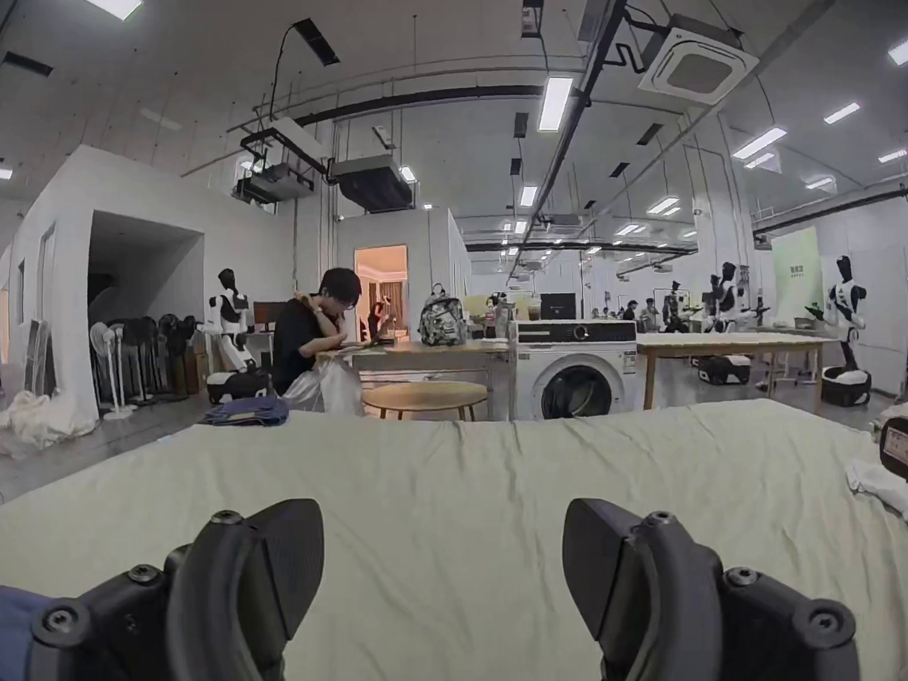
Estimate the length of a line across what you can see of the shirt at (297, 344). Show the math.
Real size ≈ 42.0 cm
Edges: (294, 381), (302, 302)
Size in pixels = sqrt((302 - 294)^2 + (381 - 302)^2) = 79 px
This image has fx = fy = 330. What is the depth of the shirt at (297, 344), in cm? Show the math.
Depth = focal length * real size / size in pixels = 330 * 42.0 / 79 = 175.4 cm
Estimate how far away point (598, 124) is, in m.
5.714
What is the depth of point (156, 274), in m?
4.167
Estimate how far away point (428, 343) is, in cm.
180.3
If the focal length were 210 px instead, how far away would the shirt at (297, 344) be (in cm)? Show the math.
Depth = focal length * real size / size in pixels = 210 * 42.0 / 79 = 111.6 cm
